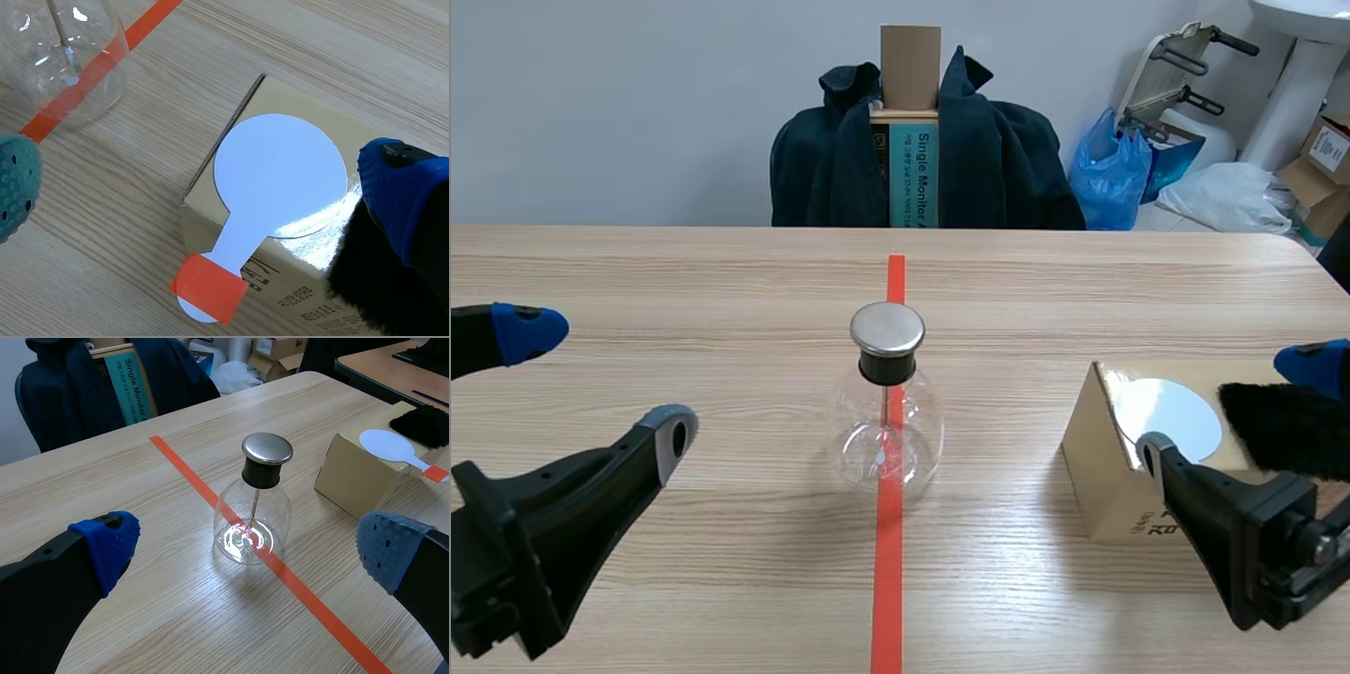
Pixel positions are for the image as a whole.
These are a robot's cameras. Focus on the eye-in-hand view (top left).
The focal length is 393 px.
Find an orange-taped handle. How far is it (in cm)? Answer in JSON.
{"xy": [210, 288], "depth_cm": 17.1}
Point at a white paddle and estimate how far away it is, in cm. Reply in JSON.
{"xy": [279, 175], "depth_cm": 20.1}
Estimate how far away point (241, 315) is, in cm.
26.2
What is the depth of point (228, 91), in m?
0.354
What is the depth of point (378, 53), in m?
0.395
